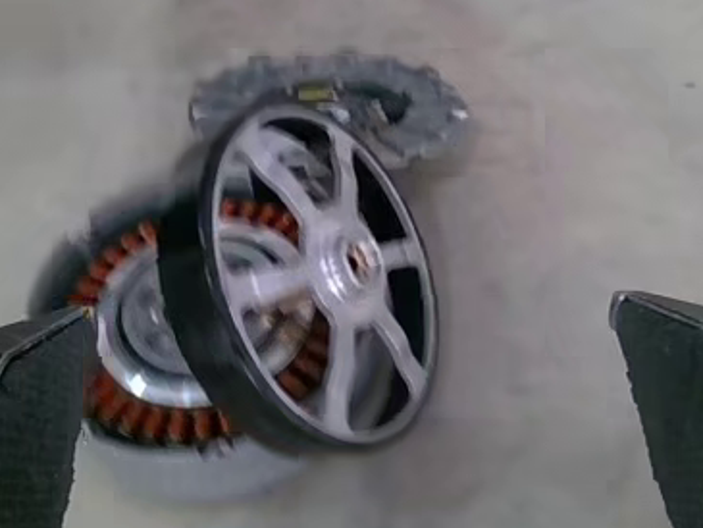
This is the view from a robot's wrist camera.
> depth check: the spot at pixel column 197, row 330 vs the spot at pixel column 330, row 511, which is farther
spot at pixel column 330, row 511
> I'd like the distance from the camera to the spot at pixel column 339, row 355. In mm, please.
176
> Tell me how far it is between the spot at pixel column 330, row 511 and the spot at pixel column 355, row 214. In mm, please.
75
